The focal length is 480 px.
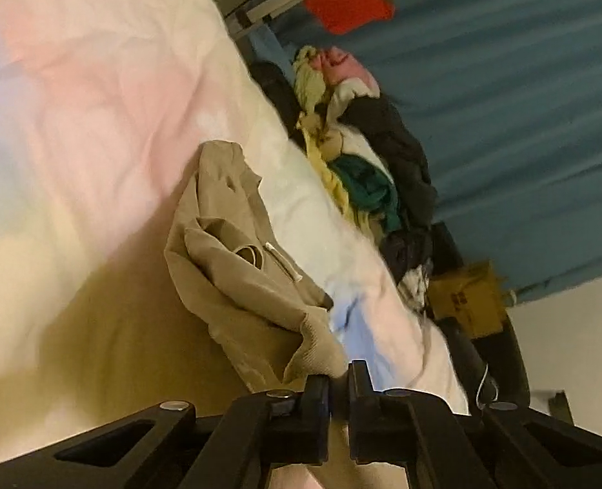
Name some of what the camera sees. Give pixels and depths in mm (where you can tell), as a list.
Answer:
- cardboard box [470, 303]: 1909 mm
- pastel bedspread [11, 77]: 261 mm
- tan garment [244, 284]

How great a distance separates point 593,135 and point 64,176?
1.94m

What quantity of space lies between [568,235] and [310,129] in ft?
4.45

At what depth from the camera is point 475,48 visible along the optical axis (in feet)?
5.06

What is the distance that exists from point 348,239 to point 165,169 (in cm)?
42.0

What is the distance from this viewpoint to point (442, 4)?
1464 mm

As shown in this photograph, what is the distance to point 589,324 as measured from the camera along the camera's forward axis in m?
1.91

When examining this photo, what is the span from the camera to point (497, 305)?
6.188 feet

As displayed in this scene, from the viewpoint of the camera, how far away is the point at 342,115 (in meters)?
1.37

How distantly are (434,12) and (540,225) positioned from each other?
1050 millimetres

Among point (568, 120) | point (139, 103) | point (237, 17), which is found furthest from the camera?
point (568, 120)

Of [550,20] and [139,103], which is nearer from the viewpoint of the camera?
[139,103]

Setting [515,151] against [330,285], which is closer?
[330,285]

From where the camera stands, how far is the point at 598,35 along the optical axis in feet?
4.60

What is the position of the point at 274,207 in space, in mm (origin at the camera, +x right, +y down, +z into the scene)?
(-34, -47, 606)

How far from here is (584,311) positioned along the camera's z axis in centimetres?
198.0

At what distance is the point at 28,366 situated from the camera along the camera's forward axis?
222 millimetres

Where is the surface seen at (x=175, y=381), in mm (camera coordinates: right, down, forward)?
(-88, 94, 317)
